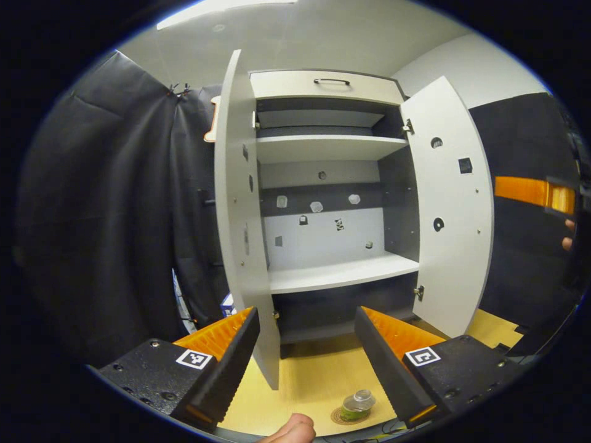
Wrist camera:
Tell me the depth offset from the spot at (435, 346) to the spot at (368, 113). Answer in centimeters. 51.6 cm
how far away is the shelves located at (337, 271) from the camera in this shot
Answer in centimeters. 61.5 cm
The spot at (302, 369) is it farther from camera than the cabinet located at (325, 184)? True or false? false
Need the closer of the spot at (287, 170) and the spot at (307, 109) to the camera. the spot at (307, 109)
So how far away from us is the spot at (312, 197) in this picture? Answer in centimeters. 75.6 cm
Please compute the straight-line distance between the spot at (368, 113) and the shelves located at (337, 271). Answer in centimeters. 64.2 cm
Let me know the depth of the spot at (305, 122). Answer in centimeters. 68.5 cm
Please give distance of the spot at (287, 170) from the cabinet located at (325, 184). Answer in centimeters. 16.3 cm
